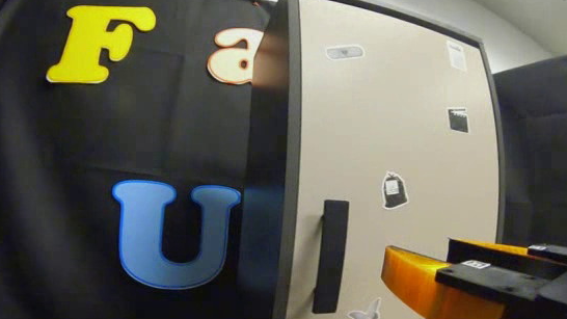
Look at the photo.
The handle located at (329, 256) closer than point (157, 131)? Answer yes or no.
yes
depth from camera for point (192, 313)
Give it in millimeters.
about 731 millimeters
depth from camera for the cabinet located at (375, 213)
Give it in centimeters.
about 41.1 centimeters
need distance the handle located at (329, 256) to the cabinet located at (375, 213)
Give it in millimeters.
about 94 millimeters
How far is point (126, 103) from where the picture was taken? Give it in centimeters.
about 79.5 centimeters
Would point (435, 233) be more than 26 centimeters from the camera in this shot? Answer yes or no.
yes
